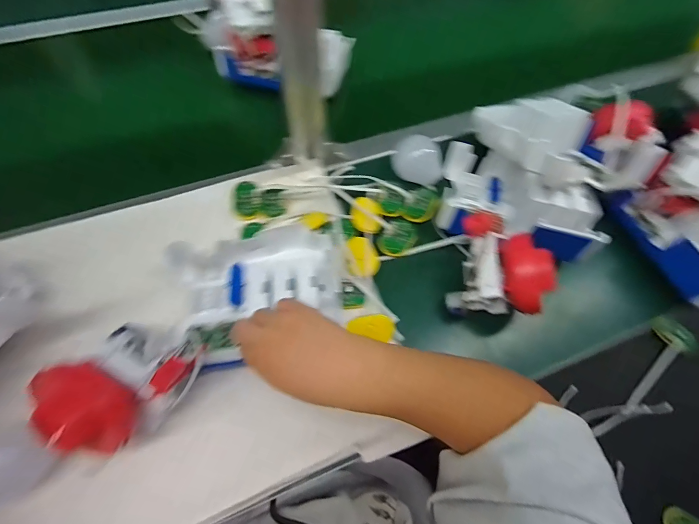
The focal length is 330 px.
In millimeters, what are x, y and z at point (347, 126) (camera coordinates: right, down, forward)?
(-8, -366, 890)

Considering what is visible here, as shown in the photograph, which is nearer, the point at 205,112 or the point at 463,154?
the point at 463,154

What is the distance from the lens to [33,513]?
0.29 m

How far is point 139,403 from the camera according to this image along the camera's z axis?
0.943 ft

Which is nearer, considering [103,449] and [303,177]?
[103,449]

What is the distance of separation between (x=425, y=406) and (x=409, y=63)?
86.7cm

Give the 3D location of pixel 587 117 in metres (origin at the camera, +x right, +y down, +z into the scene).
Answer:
(0.300, -0.183, 0.417)

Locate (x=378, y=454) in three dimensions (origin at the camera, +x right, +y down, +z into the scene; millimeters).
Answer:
(27, 185, 310)

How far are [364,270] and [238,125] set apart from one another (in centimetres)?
48.7

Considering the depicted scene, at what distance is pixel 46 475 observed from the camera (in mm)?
292

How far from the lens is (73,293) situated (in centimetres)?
39.1

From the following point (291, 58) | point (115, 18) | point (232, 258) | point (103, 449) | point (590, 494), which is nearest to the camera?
point (590, 494)

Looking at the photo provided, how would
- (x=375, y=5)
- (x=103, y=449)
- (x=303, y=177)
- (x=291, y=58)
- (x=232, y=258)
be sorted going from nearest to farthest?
(x=103, y=449) → (x=291, y=58) → (x=232, y=258) → (x=303, y=177) → (x=375, y=5)

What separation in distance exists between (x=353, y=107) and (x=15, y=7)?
0.91m

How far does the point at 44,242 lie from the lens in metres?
0.40

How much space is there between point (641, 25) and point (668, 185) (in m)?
1.33

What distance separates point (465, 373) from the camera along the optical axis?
0.28m

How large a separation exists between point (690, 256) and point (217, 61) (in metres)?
0.68

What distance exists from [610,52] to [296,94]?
1.58 m

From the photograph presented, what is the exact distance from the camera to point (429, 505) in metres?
0.25

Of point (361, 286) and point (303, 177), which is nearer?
point (361, 286)

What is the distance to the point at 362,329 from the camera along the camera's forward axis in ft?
1.16

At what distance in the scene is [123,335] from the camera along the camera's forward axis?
31.8cm
